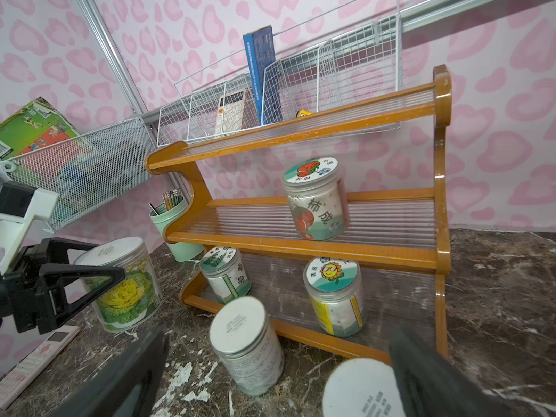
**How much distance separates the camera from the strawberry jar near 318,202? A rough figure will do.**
approx. 30 cm

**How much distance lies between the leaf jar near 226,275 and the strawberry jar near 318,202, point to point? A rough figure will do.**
approx. 25 cm

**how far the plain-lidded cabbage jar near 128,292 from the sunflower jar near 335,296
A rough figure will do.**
approx. 28 cm

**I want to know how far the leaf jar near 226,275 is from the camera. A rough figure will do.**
approx. 45 cm

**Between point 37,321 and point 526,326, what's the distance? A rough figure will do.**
approx. 59 cm

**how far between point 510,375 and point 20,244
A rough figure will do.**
approx. 58 cm

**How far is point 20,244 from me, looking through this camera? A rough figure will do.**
approx. 25 cm

